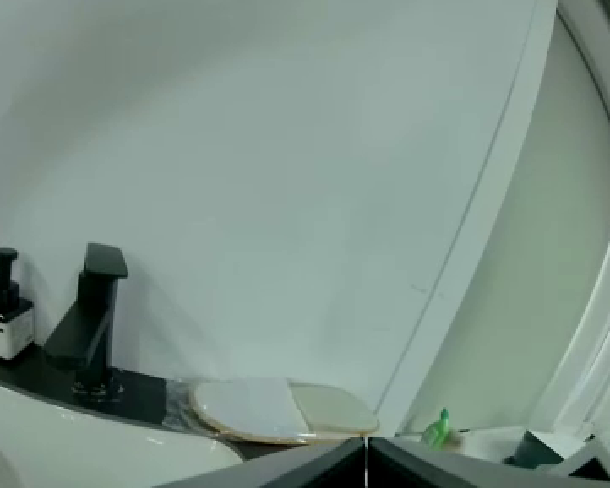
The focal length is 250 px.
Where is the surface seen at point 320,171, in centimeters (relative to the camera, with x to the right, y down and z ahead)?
(2.0, -10.6, 38.2)

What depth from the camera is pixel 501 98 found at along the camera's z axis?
0.449m

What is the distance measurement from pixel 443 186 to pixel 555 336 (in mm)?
1316

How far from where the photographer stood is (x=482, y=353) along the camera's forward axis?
72.8cm

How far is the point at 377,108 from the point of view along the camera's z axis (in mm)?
391

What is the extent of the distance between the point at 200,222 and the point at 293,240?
0.129m

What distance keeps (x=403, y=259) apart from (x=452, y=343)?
0.476m

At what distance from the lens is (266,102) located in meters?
0.356

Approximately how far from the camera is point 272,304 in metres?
0.384

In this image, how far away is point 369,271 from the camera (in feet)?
1.361

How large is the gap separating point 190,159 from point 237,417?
34.4 centimetres

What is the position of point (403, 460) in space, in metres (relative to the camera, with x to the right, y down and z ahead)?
(0.030, 0.073, 0.061)

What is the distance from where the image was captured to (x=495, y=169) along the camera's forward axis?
0.461 metres

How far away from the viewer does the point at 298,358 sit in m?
0.402

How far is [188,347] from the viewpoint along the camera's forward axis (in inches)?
14.11

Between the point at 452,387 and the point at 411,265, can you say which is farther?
the point at 452,387

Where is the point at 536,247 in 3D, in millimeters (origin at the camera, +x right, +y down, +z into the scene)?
(873, -42, 744)

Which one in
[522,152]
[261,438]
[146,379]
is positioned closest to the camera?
[261,438]

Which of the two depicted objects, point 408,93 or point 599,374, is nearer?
point 408,93

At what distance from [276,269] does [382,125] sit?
27.8 cm

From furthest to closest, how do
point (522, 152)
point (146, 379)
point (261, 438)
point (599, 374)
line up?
point (599, 374)
point (522, 152)
point (146, 379)
point (261, 438)

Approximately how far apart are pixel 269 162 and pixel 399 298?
1.014 feet

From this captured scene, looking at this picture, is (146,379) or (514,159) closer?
(146,379)
